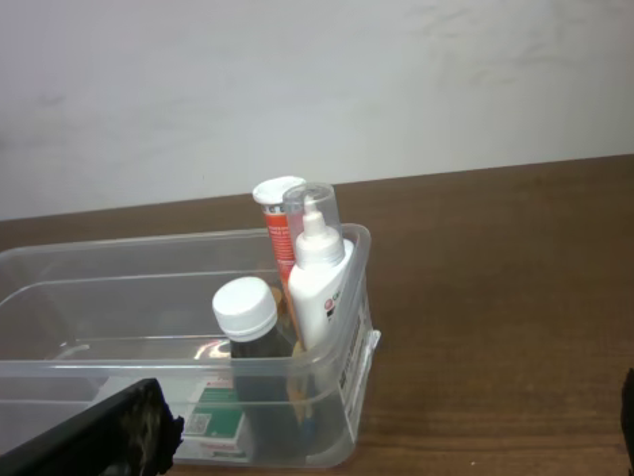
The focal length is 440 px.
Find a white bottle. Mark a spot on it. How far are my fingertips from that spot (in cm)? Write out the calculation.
Where the fingertips would meet: pixel (375, 403), depth ≈ 9.5 cm
White bottle: pixel (323, 250), depth ≈ 25.1 cm
Ahead = object depth - fingertip depth = 25.1 - 9.5 = 15.6 cm
Right of the fingertips ≈ -3.0 cm
Down from the fingertips ≈ -3.0 cm
Distance = √(ahead² + right² + down²) = √(15.6² + (-3.0)² + (-3.0)²) = 16.2 cm
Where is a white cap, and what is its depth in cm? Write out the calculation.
Position in the image: (242, 302)
Edges: (233, 280), (256, 336)
Size in pixels = √((256 - 233)² + (336 - 280)²) = 61 px
Real size ≈ 3.2 cm
Distance = focal length · real size / size in pixels = 440 · 3.2 / 61 = 23.1 cm
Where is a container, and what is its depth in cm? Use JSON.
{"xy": [80, 318], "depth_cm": 38.4}
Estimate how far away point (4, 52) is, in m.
0.589
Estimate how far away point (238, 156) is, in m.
0.635
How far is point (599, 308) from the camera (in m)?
0.337
